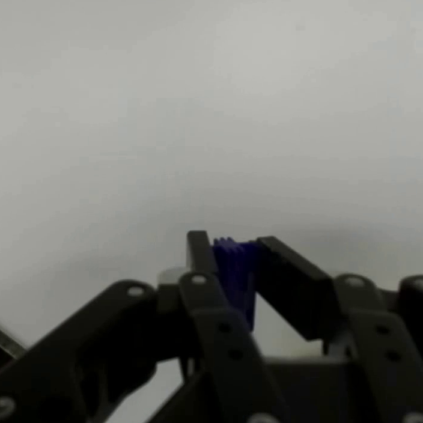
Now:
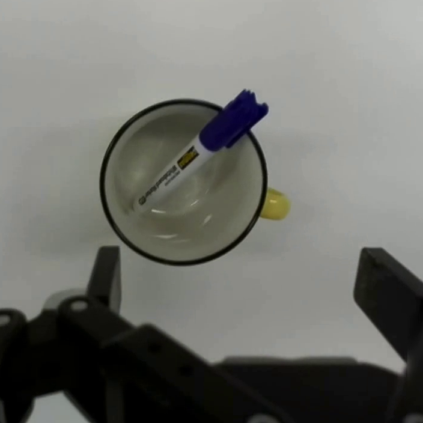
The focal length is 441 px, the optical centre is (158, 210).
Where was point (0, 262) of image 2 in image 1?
out of view
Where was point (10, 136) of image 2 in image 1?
hidden
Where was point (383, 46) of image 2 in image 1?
out of view
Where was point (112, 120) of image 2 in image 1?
hidden
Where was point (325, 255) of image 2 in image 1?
out of view
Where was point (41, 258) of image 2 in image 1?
out of view
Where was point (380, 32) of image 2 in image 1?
out of view
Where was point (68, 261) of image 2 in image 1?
out of view
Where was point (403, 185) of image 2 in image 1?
out of view
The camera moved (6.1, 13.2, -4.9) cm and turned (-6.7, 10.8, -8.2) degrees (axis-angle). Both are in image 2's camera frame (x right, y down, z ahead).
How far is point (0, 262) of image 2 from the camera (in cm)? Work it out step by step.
Match in image 1: out of view, so can't triangulate
Estimated depth ≈ 33.3 cm
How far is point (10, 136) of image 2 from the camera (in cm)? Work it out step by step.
Match in image 1: hidden, so can't triangulate
Estimated depth ≈ 31.0 cm
